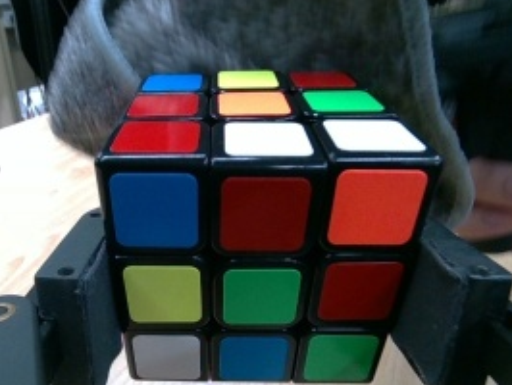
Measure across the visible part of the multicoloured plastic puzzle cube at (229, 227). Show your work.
Physical size ≈ 5.9 cm
Opposite edges: (106, 227), (420, 227)
Size in the image = 420 - 106 = 314 px
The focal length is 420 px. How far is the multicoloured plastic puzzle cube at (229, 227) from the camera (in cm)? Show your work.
Distance from the camera = focal length · physical size / size in the image = 420 · 5.9 / 314 = 7.9 cm
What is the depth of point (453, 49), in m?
0.139
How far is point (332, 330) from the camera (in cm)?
9.1
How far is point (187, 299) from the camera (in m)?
0.088
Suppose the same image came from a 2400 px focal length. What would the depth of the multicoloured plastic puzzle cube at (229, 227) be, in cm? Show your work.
Distance from the camera = focal length · physical size / size in the image = 2400 · 5.9 / 314 = 45.1 cm
